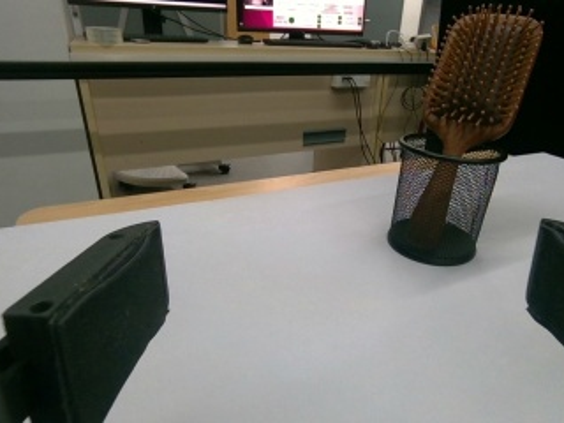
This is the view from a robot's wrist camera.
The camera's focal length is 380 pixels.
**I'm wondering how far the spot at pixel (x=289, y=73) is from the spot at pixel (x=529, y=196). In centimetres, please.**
My estimate is 83.2cm.

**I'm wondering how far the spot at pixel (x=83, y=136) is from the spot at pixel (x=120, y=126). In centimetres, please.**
My estimate is 11.9cm.

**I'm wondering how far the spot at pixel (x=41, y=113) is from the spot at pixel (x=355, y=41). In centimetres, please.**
My estimate is 129.9cm.

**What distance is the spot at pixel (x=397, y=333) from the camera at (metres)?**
It's about 0.249m away.

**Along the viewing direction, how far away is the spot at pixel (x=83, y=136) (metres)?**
Roughly 1.257m.

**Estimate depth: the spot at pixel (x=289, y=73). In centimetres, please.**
Its depth is about 114.2cm.

